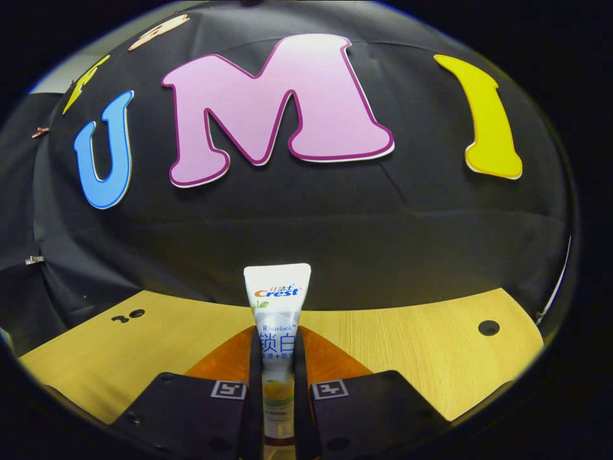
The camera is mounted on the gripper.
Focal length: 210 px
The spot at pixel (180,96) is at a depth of twenty-three centimetres.
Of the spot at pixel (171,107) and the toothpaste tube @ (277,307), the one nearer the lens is the toothpaste tube @ (277,307).
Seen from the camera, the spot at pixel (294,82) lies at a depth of twenty-three centimetres.
